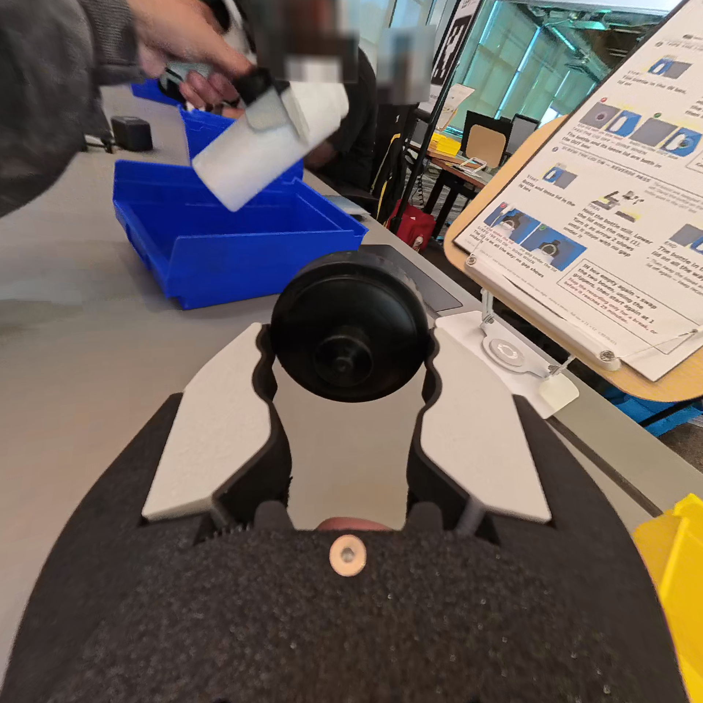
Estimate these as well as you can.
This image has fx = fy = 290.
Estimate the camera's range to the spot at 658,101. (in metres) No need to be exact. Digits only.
0.34
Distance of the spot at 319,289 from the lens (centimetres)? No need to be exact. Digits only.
11
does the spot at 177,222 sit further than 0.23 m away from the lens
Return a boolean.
true
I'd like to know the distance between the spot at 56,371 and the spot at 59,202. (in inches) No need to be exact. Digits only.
14
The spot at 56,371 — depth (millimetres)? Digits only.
265
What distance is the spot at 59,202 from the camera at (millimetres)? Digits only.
456
